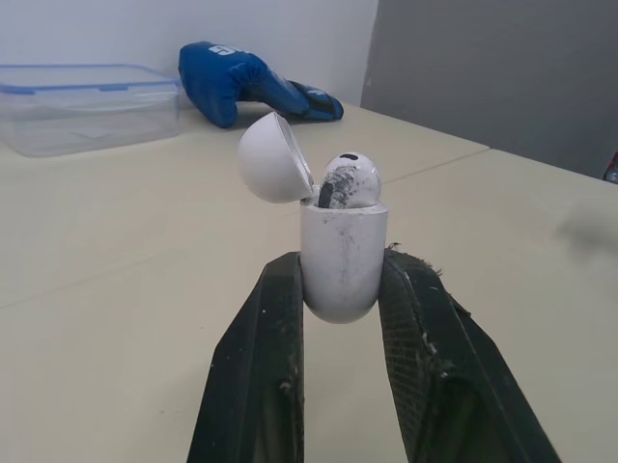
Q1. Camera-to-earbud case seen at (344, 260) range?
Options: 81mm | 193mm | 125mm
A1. 81mm

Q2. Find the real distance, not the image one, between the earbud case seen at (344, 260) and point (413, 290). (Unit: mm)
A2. 16mm.

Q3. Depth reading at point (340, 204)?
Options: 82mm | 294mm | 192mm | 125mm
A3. 82mm

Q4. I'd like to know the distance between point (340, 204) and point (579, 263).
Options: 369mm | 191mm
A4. 369mm

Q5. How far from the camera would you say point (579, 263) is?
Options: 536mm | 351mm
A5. 351mm

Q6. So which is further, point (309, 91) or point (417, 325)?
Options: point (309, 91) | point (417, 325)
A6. point (309, 91)

